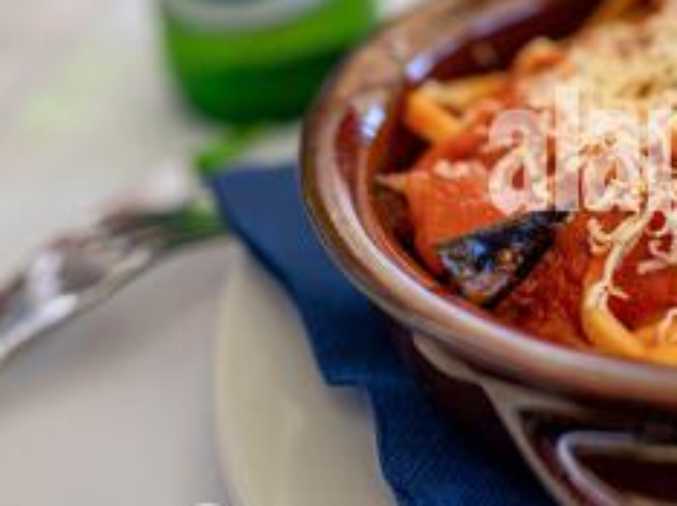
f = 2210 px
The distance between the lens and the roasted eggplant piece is 40.0cm.
